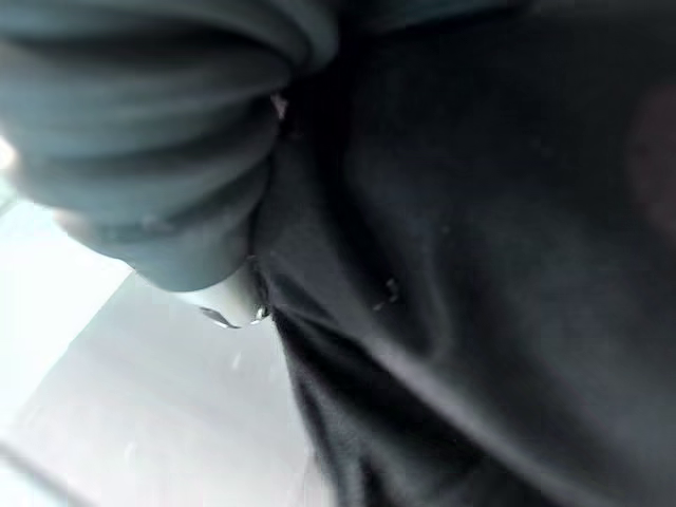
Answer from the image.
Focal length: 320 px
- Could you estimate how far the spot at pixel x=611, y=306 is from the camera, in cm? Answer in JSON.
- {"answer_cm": 7.6}
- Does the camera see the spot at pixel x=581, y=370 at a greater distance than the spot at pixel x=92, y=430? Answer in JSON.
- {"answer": false}
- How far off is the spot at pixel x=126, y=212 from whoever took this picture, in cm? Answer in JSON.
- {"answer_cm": 7.4}
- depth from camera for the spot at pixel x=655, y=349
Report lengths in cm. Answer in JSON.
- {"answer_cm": 6.7}
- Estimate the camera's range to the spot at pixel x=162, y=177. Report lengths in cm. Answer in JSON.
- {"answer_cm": 6.9}
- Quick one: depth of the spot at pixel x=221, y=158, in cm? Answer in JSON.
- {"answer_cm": 7.2}
